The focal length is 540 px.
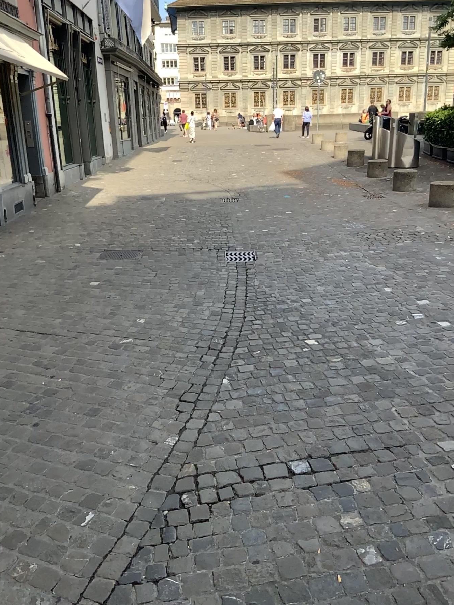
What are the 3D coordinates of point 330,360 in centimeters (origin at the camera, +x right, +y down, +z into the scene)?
(70, 39, 364)

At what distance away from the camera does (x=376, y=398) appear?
10.2ft

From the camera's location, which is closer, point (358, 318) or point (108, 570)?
point (108, 570)

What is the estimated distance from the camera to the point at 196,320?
4.49 metres

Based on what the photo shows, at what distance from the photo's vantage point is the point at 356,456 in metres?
2.60

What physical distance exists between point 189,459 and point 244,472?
29 cm

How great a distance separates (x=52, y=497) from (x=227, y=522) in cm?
79

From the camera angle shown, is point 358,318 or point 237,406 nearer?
point 237,406

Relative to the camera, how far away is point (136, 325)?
14.4 ft

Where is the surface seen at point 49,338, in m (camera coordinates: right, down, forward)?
(-1.35, 0.27, 4.11)

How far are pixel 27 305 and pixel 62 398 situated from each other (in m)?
1.93

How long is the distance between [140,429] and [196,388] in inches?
21.4

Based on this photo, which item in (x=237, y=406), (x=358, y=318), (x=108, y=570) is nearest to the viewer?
(x=108, y=570)

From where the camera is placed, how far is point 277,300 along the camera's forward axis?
16.0ft

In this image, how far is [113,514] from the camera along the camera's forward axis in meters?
2.28

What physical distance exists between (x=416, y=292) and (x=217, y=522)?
3334 mm

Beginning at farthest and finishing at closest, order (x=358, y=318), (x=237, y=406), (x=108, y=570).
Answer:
(x=358, y=318), (x=237, y=406), (x=108, y=570)

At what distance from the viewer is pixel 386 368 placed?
3.47m

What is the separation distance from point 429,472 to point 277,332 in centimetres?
188

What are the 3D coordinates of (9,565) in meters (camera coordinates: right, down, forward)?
(-0.80, 0.97, 2.01)

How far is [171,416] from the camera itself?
9.99ft

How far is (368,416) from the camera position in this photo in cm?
294
